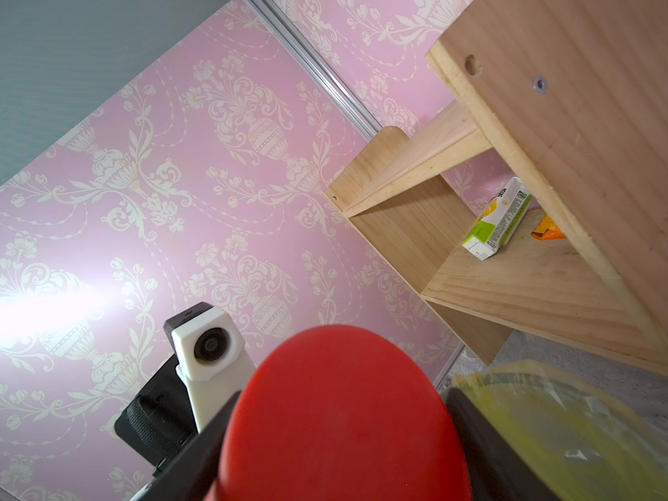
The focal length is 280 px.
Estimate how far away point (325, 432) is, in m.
0.067
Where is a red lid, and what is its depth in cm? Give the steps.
Pixel: (341, 428)
Edges: (233, 413), (448, 413)
Apparent size = 448 - 233 = 215 px
Physical size ≈ 5.5 cm
Depth = focal length × physical size / apparent size = 280 × 5.5 / 215 = 7.2 cm
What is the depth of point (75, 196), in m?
0.570
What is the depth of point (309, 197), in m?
0.693
